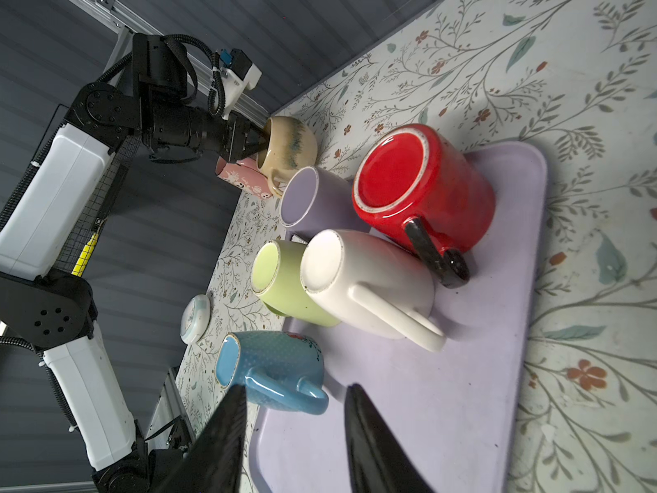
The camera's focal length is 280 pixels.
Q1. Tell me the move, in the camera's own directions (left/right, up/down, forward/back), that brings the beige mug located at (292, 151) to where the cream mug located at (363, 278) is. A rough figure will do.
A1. 6 centimetres right, 16 centimetres down, 24 centimetres back.

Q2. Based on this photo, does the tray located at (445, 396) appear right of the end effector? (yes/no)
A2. Yes.

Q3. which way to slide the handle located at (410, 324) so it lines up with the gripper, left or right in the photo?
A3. Left.

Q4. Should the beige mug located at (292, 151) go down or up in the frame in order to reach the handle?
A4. Down.

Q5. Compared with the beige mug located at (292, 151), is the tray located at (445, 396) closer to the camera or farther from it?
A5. Closer.

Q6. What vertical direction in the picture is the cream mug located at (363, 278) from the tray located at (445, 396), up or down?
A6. Up.

